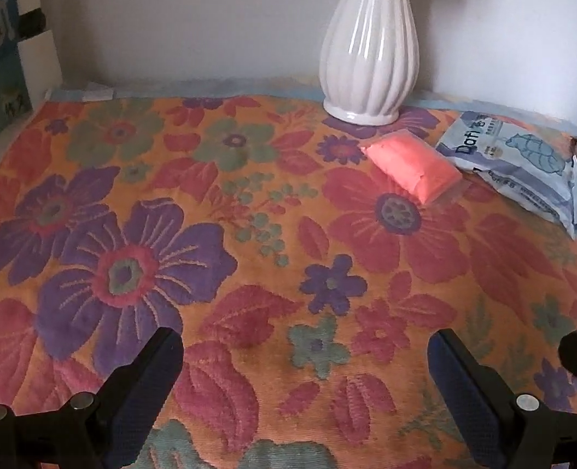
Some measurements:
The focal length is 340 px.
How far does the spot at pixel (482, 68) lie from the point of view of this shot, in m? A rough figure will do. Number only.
0.35
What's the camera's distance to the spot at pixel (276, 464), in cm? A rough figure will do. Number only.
10
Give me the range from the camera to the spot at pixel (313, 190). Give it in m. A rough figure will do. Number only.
0.21
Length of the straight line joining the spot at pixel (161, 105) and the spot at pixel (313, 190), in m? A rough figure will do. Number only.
0.19
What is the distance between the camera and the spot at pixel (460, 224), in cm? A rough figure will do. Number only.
20
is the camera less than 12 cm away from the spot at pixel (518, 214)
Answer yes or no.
no
